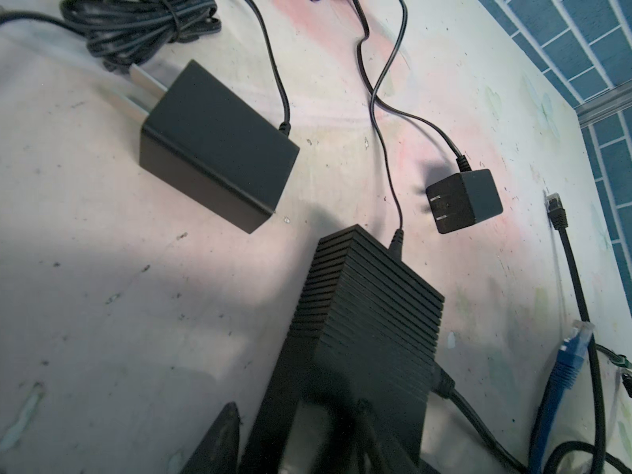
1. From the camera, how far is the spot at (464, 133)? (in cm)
The camera is 27.4 centimetres from the spot at (464, 133).
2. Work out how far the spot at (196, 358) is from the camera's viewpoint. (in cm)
Depth: 9.2 centimetres.
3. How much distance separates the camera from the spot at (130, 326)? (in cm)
It's roughly 8.4 centimetres from the lens.
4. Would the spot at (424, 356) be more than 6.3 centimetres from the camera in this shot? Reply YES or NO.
YES
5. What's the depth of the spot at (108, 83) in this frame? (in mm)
It's about 100 millimetres away.
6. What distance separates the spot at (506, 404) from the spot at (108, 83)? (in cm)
Roughly 30.3 centimetres in a straight line.
